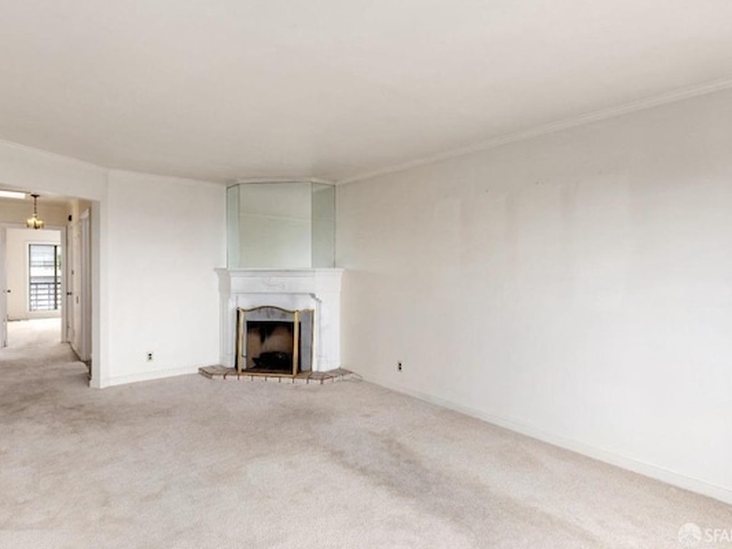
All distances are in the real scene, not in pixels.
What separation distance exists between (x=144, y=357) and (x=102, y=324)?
59 cm

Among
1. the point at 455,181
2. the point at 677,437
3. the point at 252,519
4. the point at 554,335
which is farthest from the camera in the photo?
the point at 455,181

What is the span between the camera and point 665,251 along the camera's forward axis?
2860 millimetres

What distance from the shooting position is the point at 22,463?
2757mm

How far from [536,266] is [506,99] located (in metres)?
1.27

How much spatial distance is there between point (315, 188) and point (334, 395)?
94.3 inches

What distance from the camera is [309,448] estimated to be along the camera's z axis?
3.17 m

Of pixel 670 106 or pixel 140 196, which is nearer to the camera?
pixel 670 106

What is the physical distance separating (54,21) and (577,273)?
10.8 ft

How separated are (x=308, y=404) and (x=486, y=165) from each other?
2.63 m

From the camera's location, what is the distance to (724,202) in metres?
2.66

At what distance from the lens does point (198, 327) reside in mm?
5319

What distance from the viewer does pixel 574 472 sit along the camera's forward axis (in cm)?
292

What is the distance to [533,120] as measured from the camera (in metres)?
3.25

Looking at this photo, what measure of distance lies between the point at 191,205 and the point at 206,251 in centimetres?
57

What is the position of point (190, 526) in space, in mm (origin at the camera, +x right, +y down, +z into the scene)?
(-863, 1233, 2174)

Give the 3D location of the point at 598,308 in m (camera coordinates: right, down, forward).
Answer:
(1.55, 0.23, 3.16)

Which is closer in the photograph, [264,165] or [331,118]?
[331,118]

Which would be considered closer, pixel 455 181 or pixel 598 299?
pixel 598 299

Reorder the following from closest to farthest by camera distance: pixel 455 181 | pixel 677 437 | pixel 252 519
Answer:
pixel 252 519 < pixel 677 437 < pixel 455 181

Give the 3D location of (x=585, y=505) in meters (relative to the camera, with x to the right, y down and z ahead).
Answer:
(1.17, 1.24, 2.53)

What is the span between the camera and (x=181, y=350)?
5188mm

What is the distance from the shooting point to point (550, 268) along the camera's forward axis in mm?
3421
